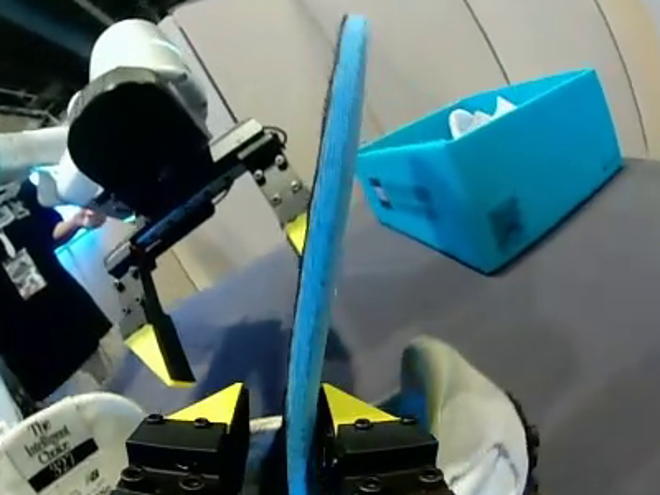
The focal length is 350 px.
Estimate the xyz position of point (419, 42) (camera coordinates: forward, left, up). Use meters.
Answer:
(1.581, -0.510, 1.086)

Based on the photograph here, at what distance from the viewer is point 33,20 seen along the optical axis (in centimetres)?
255.2

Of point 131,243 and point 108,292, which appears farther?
point 108,292

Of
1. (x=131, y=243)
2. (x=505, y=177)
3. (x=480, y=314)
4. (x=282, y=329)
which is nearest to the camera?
(x=131, y=243)

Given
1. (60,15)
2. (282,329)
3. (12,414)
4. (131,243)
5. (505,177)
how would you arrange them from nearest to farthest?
(131,243)
(505,177)
(282,329)
(12,414)
(60,15)

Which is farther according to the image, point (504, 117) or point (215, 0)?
point (215, 0)

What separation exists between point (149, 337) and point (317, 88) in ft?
5.603

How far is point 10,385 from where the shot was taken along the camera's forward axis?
5.857 feet

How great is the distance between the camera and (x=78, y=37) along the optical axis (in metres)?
3.517

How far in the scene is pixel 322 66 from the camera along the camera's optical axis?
1.635 m

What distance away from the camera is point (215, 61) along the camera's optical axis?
1414 millimetres

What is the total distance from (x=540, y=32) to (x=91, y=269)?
2940mm

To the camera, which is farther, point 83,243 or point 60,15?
point 60,15

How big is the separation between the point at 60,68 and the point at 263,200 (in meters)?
5.301

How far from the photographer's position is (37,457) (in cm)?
7.8

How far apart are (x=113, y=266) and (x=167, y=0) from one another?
6.085 meters

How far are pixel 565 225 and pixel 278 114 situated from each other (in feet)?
4.825

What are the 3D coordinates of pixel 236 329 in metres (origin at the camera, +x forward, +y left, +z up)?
(0.523, 0.145, -0.129)

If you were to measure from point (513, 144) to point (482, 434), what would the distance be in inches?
11.84

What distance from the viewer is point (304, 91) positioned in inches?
63.36

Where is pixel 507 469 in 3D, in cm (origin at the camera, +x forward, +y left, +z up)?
(9.2, -6.6, -7.6)

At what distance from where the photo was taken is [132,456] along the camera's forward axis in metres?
0.066

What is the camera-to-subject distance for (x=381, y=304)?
39.4 cm
